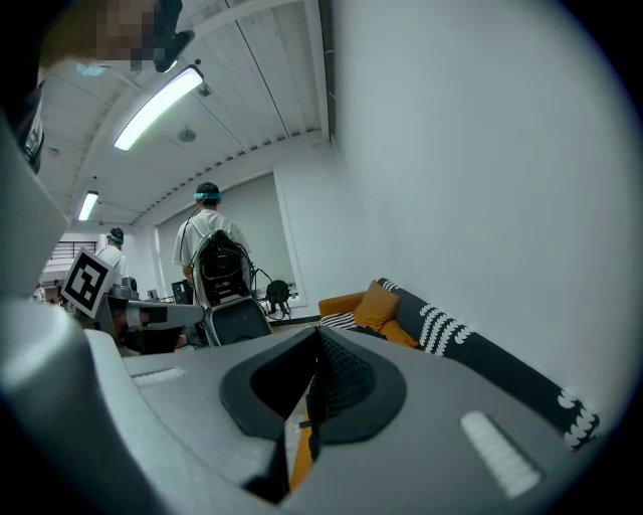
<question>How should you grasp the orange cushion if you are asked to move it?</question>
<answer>Pinch a corner or edge of the soft fabric firmly, then lift it slowly.</answer>
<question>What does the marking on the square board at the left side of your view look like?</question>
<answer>It is a blocky black-and-white pattern, like a printed fiducial marker.</answer>
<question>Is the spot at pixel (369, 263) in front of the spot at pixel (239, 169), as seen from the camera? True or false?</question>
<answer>True</answer>
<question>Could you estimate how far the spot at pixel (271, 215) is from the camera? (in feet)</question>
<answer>7.2</answer>
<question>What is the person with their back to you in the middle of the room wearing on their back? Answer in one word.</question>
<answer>Backpack</answer>
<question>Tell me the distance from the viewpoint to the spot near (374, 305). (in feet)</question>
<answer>3.4</answer>
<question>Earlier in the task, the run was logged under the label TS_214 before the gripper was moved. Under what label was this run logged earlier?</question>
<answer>TS_214</answer>
